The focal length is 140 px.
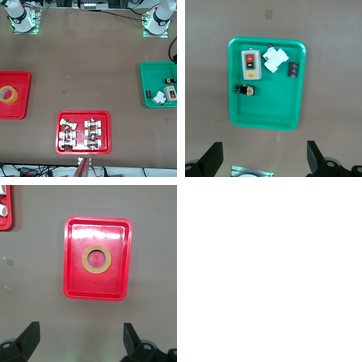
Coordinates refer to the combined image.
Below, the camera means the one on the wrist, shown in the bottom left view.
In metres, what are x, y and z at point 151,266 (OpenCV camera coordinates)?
(0.263, -0.029, 0.591)

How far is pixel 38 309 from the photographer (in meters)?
0.652

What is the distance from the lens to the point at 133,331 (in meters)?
0.129

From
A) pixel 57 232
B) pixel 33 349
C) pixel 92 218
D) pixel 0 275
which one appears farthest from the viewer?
pixel 0 275

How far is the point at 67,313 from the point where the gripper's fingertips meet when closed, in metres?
0.505

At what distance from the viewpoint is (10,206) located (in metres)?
0.560

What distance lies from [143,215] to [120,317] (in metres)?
0.444

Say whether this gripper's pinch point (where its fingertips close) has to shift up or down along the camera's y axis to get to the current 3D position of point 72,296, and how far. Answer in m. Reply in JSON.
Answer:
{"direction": "down", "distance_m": 0.036}

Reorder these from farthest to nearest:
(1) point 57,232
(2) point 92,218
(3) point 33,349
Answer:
(1) point 57,232 → (2) point 92,218 → (3) point 33,349

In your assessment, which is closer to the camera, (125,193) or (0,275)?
(125,193)

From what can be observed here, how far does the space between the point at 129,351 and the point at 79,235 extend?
523mm

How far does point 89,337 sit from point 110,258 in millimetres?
374

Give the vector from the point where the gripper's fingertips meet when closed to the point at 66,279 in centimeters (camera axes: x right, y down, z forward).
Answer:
(-8.3, -3.7, 43.3)

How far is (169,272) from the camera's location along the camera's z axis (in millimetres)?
590

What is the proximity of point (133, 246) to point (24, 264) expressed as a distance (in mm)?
472

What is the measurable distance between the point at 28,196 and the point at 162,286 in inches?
26.28

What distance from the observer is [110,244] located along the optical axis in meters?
0.588

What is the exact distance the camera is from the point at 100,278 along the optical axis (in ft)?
2.010

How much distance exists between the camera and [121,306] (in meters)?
0.625

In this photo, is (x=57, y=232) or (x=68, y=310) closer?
(x=57, y=232)

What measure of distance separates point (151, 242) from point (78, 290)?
14.37 inches

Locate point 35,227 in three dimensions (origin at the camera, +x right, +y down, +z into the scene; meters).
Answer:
(-0.221, -0.190, 0.596)

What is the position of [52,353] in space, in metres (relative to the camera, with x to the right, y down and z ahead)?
(-0.174, 0.386, 0.683)

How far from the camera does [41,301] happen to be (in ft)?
2.115

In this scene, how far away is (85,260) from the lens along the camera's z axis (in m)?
0.578

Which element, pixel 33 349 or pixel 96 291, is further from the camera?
pixel 96 291

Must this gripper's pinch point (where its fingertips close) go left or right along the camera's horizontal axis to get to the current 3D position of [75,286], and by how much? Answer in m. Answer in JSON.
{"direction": "left", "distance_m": 0.052}
